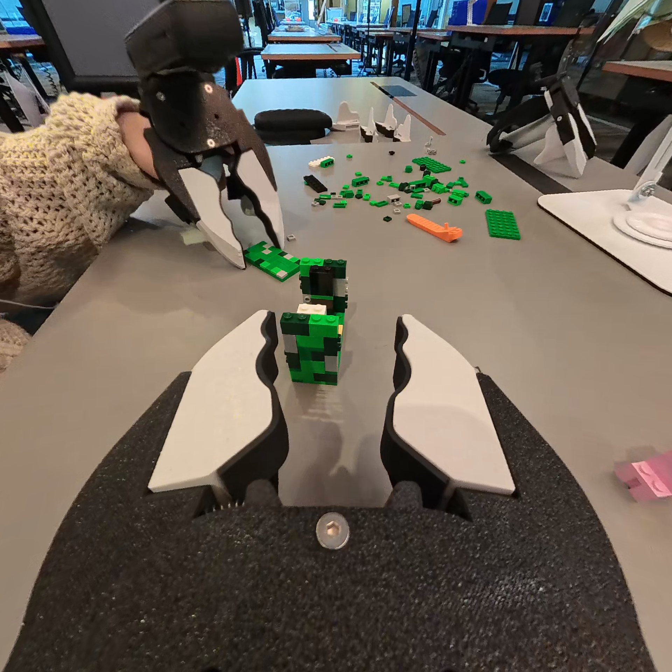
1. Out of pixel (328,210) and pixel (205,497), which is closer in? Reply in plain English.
Pixel (205,497) is the nearer one.
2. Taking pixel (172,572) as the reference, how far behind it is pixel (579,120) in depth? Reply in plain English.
It's 416 mm deeper.
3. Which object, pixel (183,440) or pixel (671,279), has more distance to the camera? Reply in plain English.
Pixel (671,279) is farther.
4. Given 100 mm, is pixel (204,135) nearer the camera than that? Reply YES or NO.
NO
